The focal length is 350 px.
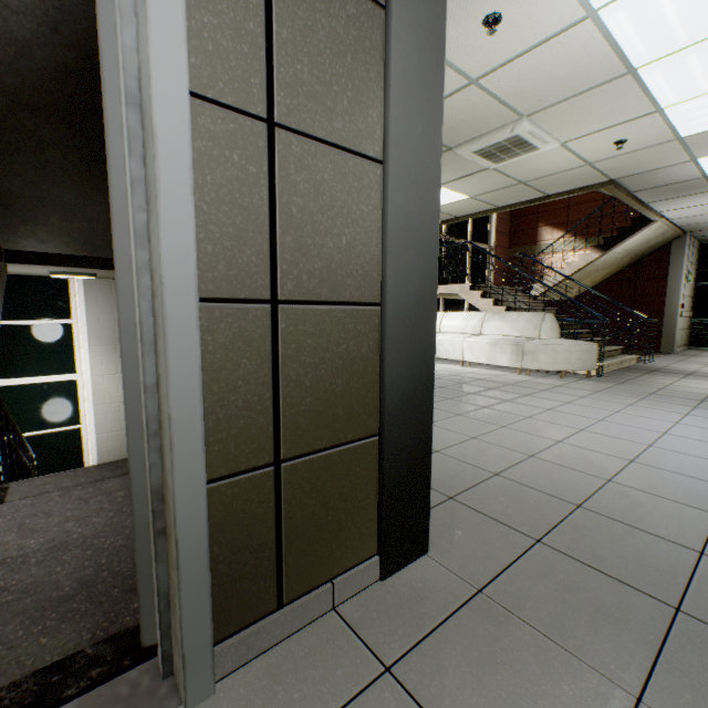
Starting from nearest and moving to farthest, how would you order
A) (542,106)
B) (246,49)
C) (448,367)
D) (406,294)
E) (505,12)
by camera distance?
(246,49)
(406,294)
(505,12)
(542,106)
(448,367)

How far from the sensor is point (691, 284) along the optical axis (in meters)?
10.8

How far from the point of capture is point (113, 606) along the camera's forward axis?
1.30m

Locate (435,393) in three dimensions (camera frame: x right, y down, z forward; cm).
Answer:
(110, 53, 479)

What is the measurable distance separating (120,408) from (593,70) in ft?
25.4

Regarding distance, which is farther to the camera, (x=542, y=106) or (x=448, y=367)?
(x=448, y=367)

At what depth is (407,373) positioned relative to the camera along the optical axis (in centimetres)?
141

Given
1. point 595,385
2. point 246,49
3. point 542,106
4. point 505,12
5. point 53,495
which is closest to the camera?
point 246,49

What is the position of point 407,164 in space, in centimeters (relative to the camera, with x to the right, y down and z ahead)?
(20, -70, 130)

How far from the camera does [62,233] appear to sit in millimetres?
3811

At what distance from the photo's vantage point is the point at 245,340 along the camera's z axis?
1.01 m

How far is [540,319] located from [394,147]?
6.23m

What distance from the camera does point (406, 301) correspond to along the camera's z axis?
53.7 inches

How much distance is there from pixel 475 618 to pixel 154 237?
62.2 inches

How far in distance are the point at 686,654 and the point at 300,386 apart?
1504mm

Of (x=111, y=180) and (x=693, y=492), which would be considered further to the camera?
(x=693, y=492)

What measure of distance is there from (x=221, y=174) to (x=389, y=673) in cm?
151

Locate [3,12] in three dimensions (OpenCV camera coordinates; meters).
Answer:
(-2.18, -2.12, 2.20)

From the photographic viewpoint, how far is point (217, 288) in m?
0.95

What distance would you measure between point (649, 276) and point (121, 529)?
13.3 meters

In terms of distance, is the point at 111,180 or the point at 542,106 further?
the point at 542,106

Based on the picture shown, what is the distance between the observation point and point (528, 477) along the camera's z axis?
235 centimetres

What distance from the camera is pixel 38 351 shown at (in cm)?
553
